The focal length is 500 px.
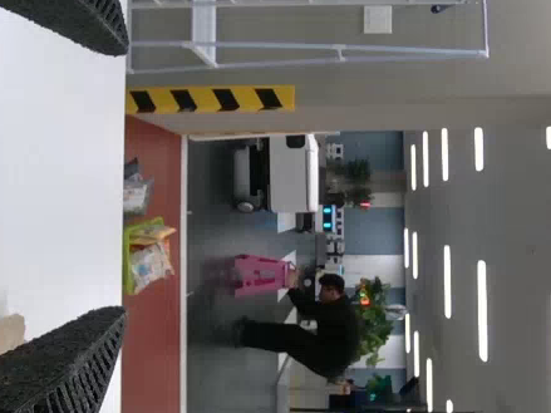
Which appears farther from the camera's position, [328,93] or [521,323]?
[521,323]

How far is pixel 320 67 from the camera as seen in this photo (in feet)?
6.832

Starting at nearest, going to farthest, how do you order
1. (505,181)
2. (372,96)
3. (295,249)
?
(372,96)
(505,181)
(295,249)

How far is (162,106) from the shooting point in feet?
7.300

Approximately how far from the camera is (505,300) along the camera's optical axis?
5242 millimetres

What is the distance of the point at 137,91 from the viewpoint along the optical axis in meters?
2.215

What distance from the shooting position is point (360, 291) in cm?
925.9

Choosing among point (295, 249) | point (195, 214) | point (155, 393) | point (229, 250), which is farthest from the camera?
point (295, 249)

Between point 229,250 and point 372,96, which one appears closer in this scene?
point 372,96

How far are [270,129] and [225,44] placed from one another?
100.2 centimetres

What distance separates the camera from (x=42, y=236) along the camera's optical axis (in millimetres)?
427

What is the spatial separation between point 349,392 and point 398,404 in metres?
2.672

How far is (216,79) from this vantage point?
2157 millimetres

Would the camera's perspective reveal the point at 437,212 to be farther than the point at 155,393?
Yes

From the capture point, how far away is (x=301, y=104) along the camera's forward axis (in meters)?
2.120

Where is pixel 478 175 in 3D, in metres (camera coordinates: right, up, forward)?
(2.664, 0.409, 6.220)

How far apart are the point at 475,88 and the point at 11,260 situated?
195.8 centimetres

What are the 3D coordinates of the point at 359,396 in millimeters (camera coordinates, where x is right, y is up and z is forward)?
(1524, -3402, 8917)

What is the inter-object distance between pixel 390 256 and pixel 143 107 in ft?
25.460

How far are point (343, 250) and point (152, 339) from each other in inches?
280.52

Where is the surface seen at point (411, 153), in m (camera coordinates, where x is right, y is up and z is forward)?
(2.536, 0.987, 8.988)

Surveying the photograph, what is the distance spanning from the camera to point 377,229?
939.3 centimetres

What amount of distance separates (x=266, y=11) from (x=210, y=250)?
1.982 m
